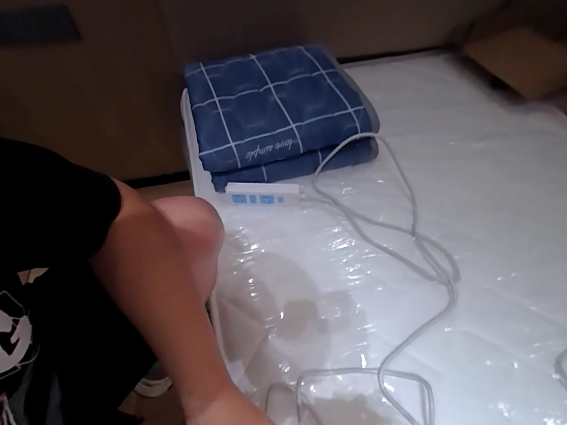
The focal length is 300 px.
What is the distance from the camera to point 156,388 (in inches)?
25.44

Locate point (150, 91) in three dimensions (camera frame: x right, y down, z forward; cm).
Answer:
(-48.0, -43.7, 109.2)

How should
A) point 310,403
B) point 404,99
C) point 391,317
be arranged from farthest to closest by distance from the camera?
1. point 404,99
2. point 391,317
3. point 310,403

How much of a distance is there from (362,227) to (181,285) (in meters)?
0.476

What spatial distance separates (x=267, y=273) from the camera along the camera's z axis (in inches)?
24.46

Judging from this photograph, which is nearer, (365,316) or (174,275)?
(174,275)

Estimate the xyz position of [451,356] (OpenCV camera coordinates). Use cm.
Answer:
(29.4, 25.2, 53.0)

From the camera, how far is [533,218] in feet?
2.248

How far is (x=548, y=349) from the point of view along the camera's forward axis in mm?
529

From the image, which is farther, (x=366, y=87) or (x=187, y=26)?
(x=366, y=87)

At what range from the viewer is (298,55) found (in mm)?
733

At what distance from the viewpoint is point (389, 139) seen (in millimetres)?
819

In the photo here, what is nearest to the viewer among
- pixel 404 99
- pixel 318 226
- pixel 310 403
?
pixel 310 403

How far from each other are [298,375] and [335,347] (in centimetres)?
8.1

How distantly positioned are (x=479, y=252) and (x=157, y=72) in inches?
41.80

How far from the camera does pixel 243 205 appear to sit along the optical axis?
71.6 cm

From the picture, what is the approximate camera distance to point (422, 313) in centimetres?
56.8

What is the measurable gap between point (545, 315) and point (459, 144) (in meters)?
0.458

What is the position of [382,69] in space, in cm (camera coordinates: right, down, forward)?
(32.9, -47.5, 100.7)

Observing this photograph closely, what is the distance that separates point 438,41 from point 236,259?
1.001m

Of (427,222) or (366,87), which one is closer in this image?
(427,222)

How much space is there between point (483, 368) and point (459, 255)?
0.218 m

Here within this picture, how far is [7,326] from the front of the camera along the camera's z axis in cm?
21.7
